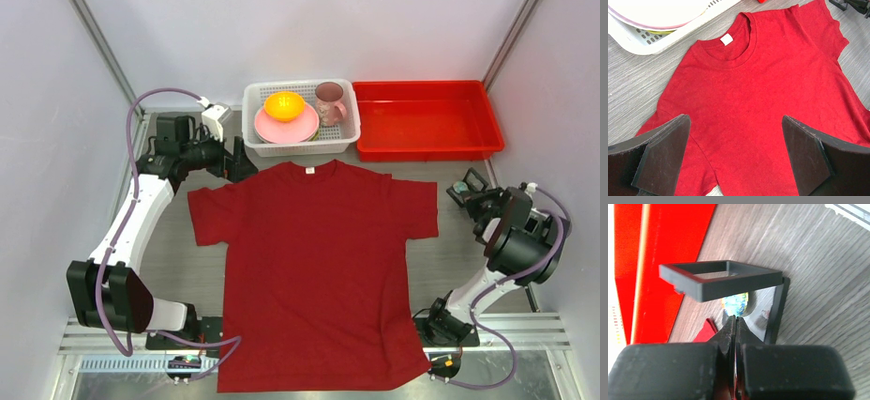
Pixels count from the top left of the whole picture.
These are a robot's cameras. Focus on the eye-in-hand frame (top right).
[request] What's the approach-axis offset to the shirt at (764,102) from the fingertips? [inches] Tell me briefly.
[reply] About 6.7 inches along the axis.
[request] How far to the left or right of where the gripper is pointing is the shirt at (764,102)? [inches] Tell me briefly.
[reply] Roughly 2.6 inches right.
